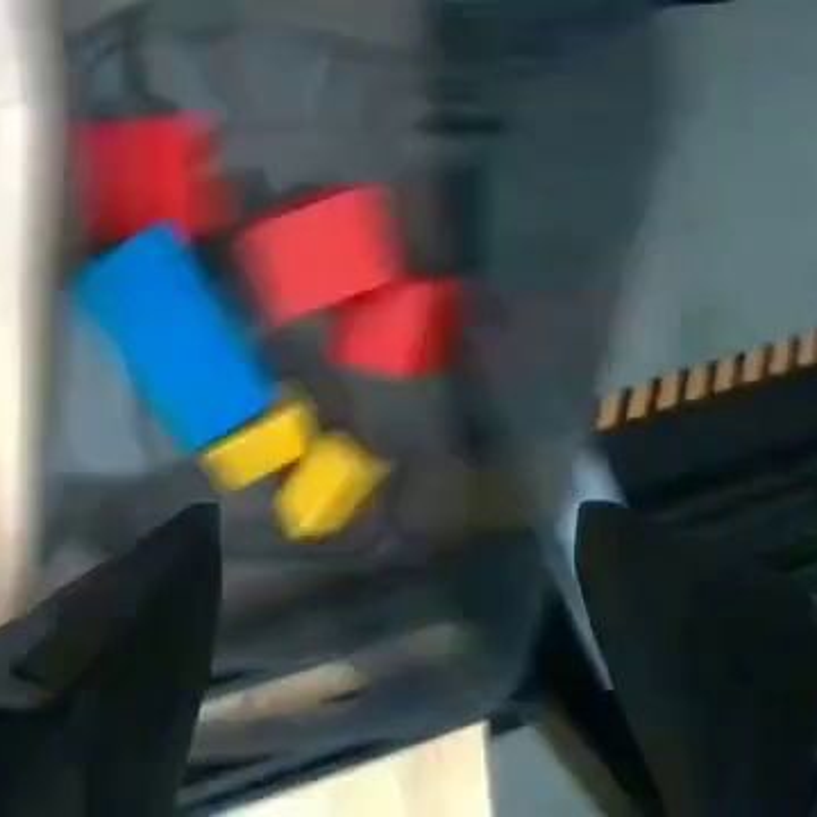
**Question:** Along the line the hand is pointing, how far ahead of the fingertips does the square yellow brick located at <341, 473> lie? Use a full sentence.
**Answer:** Along where the gripper points, the separation between its tips and the square yellow brick located at <341, 473> is 135 mm.

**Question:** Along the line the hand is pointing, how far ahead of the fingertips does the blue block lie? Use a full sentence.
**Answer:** Along where the gripper points, the separation between its tips and the blue block is 117 mm.

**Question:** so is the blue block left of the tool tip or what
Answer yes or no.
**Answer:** Yes

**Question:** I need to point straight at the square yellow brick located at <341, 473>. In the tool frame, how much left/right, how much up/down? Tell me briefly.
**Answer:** Shift 5 mm to the left and 49 mm down.

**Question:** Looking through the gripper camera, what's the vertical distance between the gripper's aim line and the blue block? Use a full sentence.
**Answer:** In the tool frame, the blue block's up/down displacement from the approach line is 16 mm up.

